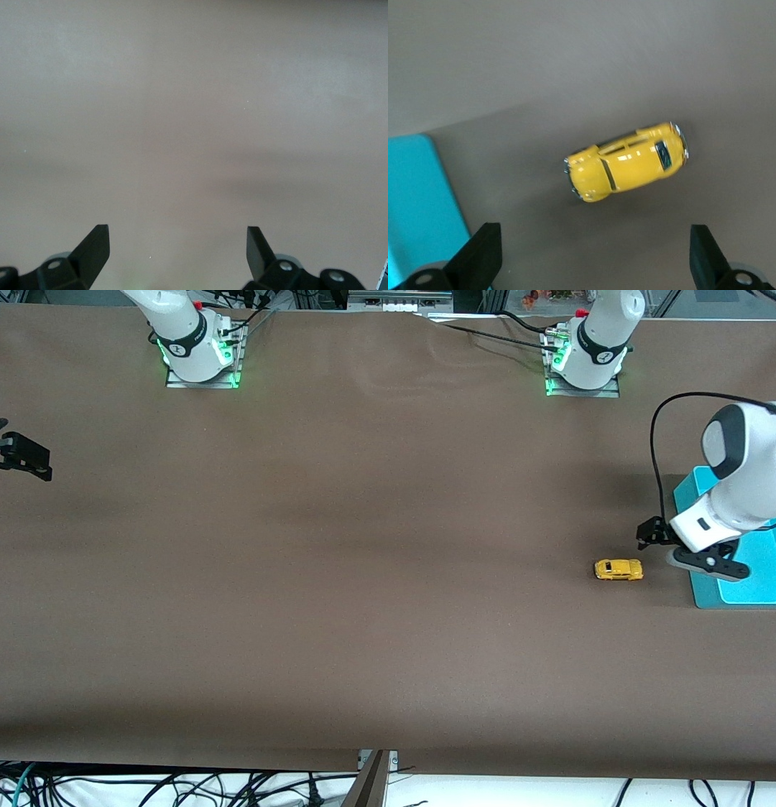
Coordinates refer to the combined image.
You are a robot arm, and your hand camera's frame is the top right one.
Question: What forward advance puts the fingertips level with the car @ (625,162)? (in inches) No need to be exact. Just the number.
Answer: 4

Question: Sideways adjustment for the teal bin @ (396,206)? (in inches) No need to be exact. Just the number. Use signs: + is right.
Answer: -6

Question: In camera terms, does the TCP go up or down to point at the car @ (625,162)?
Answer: up

